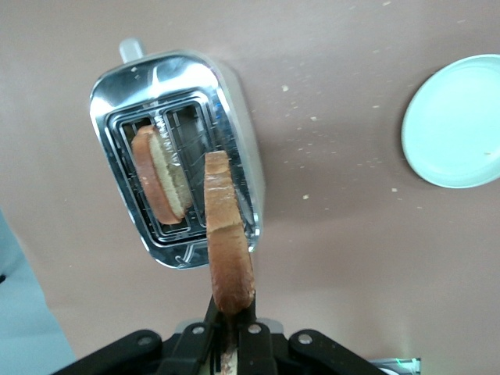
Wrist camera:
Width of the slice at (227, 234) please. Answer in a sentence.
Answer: The width across the slice at (227, 234) works out to 0.02 metres.
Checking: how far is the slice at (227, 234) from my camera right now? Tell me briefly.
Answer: The camera depth at the slice at (227, 234) is 0.14 metres.
